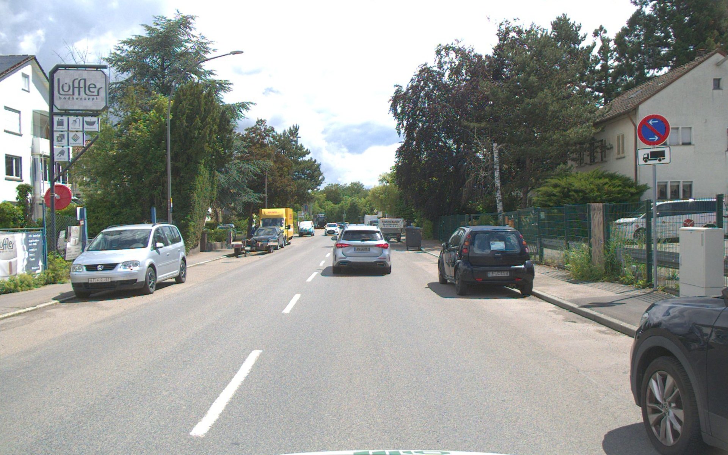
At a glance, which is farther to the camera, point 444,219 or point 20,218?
point 444,219

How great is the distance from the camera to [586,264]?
1504 centimetres

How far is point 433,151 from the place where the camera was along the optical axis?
40.0 metres

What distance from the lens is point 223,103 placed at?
37745mm

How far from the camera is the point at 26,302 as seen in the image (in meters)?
13.3

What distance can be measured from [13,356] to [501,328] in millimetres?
6474

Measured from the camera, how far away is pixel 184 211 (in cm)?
3157

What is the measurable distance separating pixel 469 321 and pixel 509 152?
2845 centimetres

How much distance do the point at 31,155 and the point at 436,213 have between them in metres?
27.2

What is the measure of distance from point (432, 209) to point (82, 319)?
3387 cm

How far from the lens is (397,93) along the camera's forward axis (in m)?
42.5

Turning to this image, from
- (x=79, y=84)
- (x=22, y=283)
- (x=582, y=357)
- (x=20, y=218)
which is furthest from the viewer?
(x=20, y=218)

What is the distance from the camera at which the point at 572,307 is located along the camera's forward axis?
1111cm

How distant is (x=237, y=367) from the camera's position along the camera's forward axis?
6540 mm

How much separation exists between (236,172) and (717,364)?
36087 millimetres

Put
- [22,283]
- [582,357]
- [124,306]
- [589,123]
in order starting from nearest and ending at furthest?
[582,357]
[124,306]
[22,283]
[589,123]

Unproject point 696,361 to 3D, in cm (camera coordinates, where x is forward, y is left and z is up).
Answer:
(389, -207, -83)

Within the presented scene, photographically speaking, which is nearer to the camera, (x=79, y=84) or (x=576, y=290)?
(x=576, y=290)

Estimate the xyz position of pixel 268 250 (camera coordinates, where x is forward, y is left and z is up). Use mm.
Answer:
(34145, 5672, -1385)

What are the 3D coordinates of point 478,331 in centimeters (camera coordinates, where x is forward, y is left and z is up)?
(876, -156, -147)

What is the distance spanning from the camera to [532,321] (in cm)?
965

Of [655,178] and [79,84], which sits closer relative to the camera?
[79,84]

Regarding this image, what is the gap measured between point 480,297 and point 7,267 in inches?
463
